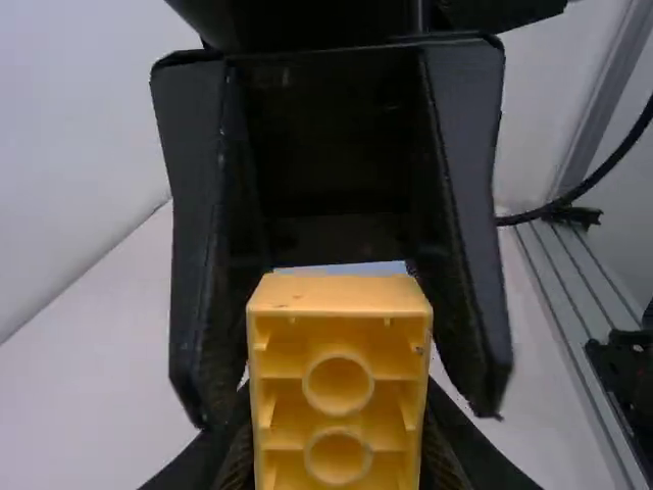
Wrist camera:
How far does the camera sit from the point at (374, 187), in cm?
12.1 cm
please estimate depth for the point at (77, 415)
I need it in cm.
39.2 cm
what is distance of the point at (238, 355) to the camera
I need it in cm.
7.9 cm
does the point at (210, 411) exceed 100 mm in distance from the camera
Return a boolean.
false
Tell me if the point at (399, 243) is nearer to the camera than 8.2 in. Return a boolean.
true
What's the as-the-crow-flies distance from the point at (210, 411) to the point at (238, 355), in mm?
18 mm
